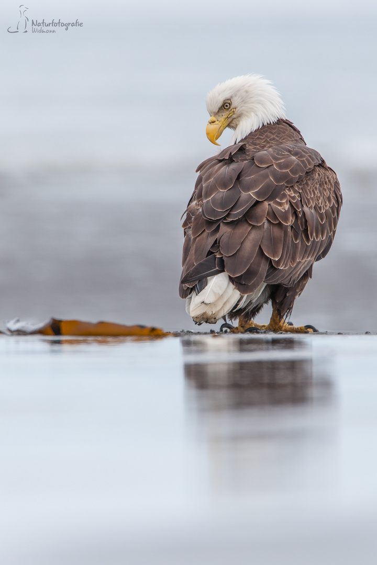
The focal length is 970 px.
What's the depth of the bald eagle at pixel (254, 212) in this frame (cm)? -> About 257.1 centimetres
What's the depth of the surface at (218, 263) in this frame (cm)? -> About 248.8 centimetres
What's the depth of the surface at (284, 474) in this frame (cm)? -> About 139.9 centimetres
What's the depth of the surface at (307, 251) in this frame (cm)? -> About 278.8 centimetres
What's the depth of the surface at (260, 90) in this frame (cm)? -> About 346.8 centimetres
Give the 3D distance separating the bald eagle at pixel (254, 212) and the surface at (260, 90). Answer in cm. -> About 103.2 centimetres
